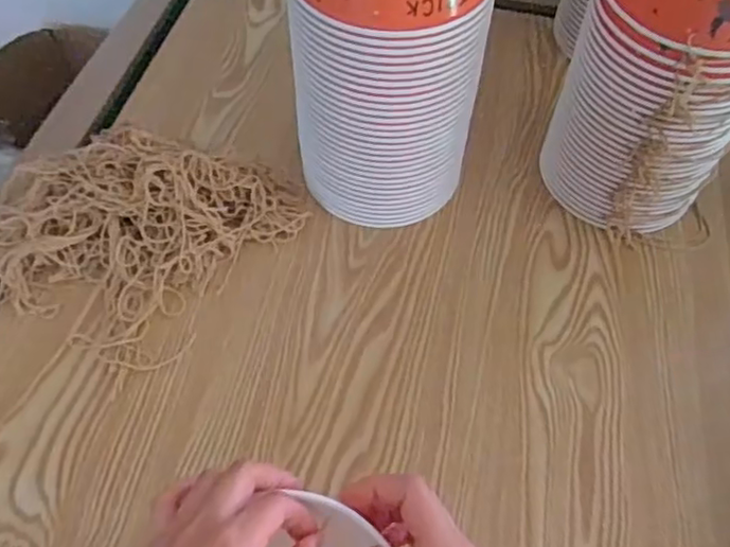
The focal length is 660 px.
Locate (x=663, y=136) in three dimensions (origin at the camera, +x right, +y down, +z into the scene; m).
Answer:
(0.252, -0.116, 0.525)

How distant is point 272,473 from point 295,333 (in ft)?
0.714

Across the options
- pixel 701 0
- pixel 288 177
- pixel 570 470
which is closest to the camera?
pixel 701 0

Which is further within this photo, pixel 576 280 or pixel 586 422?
pixel 576 280

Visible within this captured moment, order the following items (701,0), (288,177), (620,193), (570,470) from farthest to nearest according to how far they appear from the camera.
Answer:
1. (288,177)
2. (620,193)
3. (570,470)
4. (701,0)

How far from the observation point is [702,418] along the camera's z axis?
0.545 metres

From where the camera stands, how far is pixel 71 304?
0.602 m

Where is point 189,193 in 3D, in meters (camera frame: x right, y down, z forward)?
(-0.156, -0.073, 0.605)

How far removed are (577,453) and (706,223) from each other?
30.2 cm

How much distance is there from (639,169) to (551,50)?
1.049 feet

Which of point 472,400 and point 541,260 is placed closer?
point 472,400

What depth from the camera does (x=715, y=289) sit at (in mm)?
617

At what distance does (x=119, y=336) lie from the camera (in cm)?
58.6

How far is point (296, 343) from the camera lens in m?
0.589

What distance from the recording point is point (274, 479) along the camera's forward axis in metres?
0.385

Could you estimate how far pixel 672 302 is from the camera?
0.608 meters

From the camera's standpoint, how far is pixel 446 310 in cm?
60.7

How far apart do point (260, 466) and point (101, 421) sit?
226mm

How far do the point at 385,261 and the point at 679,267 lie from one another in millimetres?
297

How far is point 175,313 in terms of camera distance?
1.960 feet

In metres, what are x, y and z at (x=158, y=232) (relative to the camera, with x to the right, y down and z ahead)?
(-0.185, -0.038, 0.613)

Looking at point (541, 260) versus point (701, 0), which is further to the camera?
point (541, 260)

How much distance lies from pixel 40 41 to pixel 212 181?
2.619 feet
